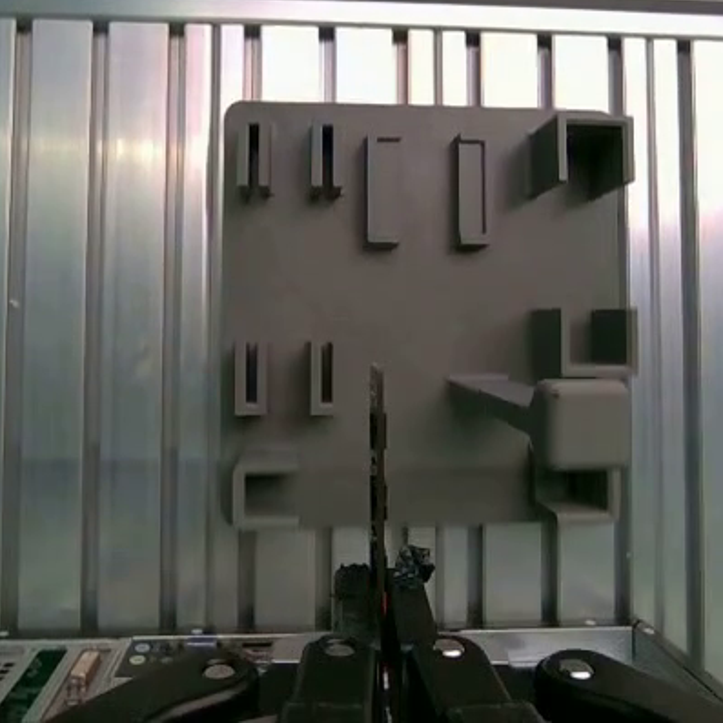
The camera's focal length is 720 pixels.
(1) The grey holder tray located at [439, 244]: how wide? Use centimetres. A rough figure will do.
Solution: 20 centimetres
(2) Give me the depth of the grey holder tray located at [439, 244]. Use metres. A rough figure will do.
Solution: 0.37 metres
